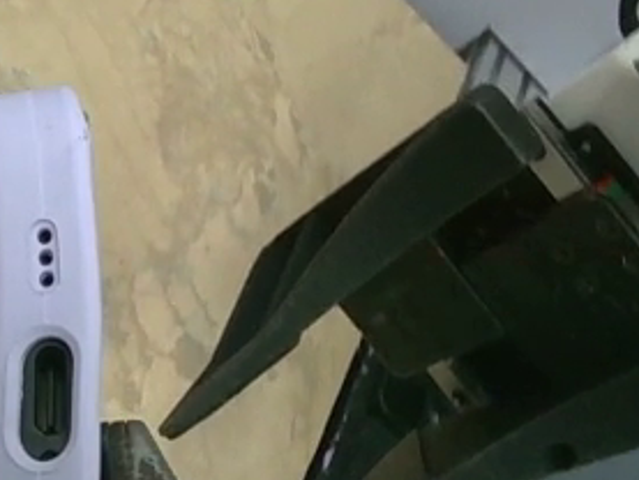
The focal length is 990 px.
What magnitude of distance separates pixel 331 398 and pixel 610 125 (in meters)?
0.319

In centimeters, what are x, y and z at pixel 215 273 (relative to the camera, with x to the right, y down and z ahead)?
(-5.7, 1.8, 53.1)

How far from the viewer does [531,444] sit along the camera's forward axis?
10.52 inches

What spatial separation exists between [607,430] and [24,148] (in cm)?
19.6

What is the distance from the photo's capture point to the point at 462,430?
0.288 metres

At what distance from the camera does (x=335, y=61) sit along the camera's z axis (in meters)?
0.694

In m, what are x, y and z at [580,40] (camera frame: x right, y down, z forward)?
(0.191, -0.151, 0.818)

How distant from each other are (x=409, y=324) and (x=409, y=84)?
1.519 feet

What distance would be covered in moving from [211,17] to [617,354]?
0.414 m

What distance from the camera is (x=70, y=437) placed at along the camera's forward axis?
3.63 inches

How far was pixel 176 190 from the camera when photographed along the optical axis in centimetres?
53.6

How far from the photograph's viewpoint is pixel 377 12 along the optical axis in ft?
2.483

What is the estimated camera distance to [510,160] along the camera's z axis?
0.808 ft

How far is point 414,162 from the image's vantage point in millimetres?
254

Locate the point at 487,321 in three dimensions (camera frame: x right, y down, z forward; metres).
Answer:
(0.044, 0.023, 0.287)

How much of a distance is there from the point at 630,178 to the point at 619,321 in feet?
0.116

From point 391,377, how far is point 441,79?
0.288 meters

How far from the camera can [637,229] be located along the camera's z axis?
255 mm
